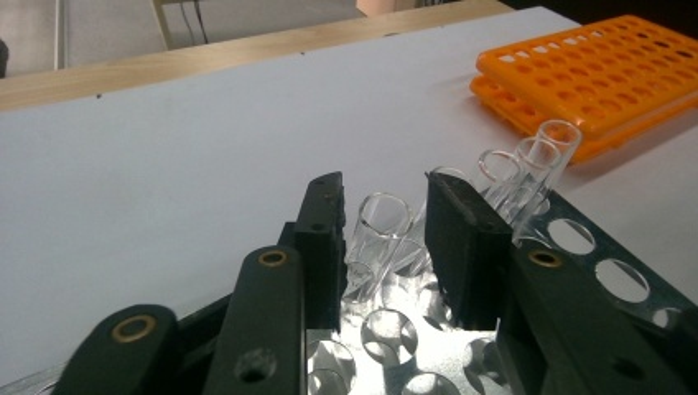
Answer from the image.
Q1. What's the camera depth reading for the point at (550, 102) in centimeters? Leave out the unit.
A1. 27.0

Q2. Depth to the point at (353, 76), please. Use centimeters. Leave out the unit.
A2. 36.4

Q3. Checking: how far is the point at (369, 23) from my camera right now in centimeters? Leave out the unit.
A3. 50.0

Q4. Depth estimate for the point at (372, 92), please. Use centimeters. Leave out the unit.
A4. 34.6

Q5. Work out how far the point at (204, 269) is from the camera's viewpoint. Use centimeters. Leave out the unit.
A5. 20.9

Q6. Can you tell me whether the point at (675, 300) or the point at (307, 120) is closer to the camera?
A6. point at (675, 300)

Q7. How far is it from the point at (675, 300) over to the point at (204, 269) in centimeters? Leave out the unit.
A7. 21.5

